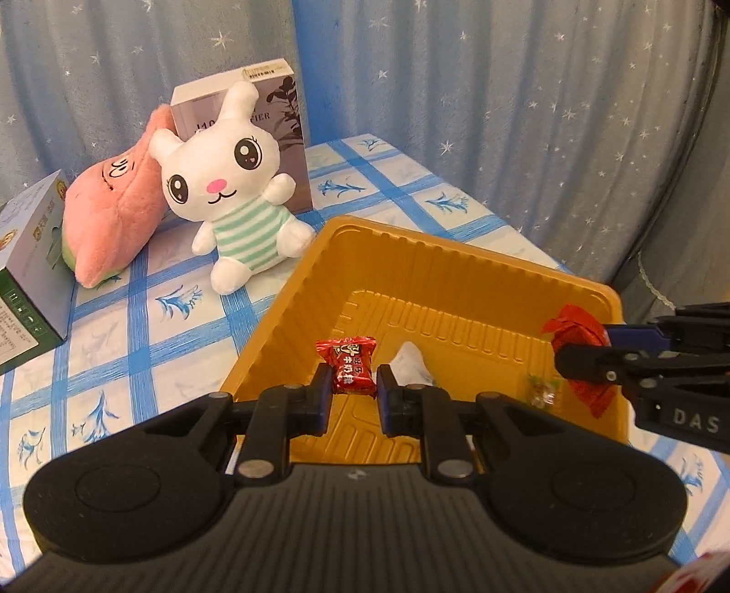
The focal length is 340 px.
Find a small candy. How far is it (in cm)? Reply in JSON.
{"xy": [348, 365], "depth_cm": 15.1}
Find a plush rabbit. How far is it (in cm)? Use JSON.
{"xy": [233, 183], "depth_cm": 27.7}
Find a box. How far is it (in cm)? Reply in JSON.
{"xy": [269, 101], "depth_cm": 30.9}
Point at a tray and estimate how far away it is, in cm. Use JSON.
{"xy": [292, 301], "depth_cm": 24.5}
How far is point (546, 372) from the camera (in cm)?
26.2
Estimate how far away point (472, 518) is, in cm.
4.6
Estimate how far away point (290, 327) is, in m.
0.245
